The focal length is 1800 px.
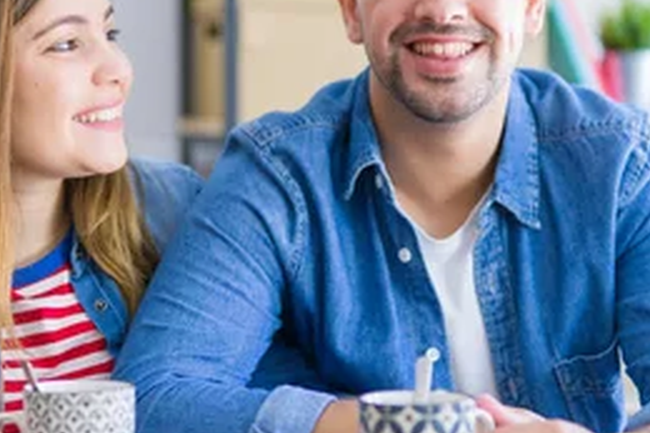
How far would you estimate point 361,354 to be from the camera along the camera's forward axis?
5.46 feet

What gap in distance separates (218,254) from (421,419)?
48 cm

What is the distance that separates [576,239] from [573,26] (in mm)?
1490

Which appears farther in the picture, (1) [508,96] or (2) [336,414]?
(1) [508,96]

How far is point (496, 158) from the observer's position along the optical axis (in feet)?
5.62

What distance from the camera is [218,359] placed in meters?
1.54

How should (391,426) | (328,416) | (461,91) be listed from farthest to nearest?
(461,91) > (328,416) > (391,426)

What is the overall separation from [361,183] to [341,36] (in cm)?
126

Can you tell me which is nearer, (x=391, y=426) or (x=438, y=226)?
(x=391, y=426)

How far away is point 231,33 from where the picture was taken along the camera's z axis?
2.89 metres

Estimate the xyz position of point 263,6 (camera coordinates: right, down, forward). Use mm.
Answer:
(-100, -341, 2916)

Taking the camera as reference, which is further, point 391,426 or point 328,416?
point 328,416

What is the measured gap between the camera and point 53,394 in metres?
1.24

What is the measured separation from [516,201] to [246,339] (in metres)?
0.28

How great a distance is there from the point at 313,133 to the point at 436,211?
138 millimetres

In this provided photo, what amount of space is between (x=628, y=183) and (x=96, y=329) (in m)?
0.51

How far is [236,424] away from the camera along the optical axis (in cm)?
141

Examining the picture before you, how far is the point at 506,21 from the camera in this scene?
166 cm

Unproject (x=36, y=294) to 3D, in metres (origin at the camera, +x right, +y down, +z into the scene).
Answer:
(-0.27, 0.07, 1.69)

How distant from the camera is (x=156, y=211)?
1.80m

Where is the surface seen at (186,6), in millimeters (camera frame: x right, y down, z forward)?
(-252, -381, 3253)

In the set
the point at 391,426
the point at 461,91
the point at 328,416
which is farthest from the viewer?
the point at 461,91

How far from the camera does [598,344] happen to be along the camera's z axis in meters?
1.66
